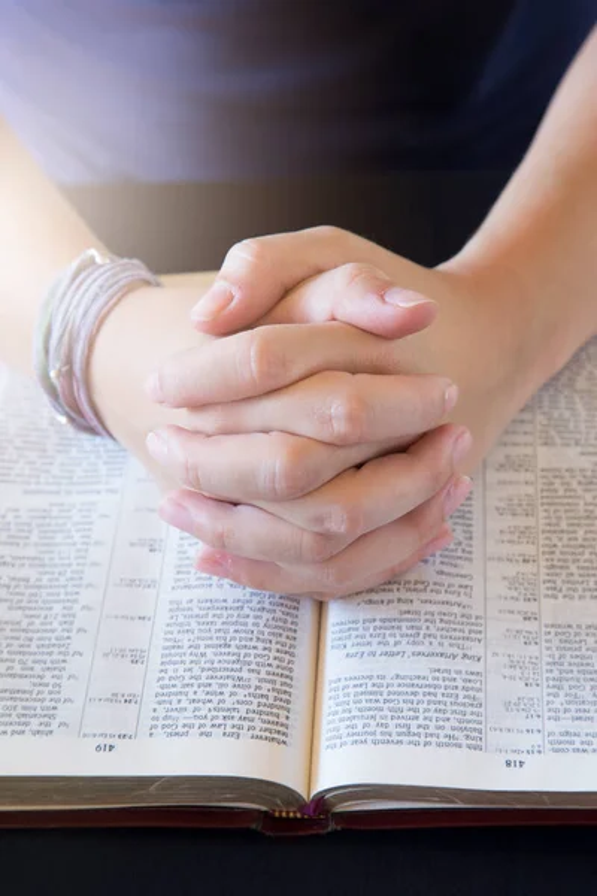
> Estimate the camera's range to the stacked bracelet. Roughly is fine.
44cm.
